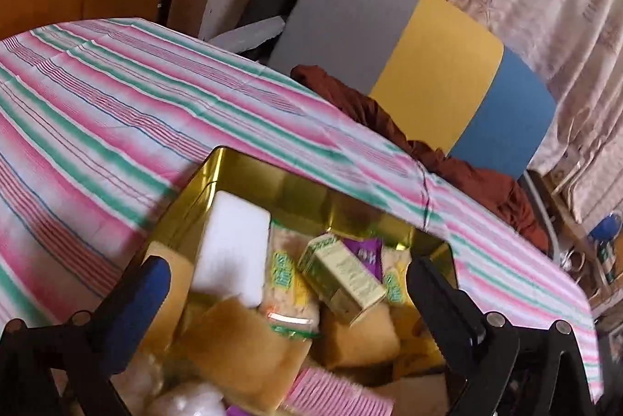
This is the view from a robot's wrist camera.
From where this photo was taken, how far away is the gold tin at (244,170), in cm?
27.6 centimeters
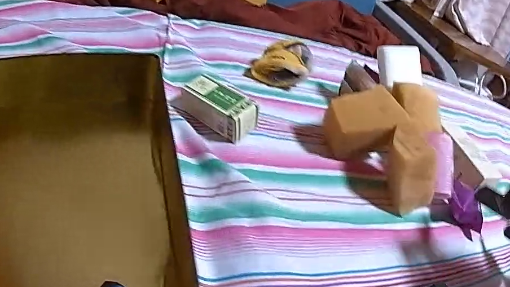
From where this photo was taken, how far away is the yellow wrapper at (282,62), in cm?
37.7 centimeters
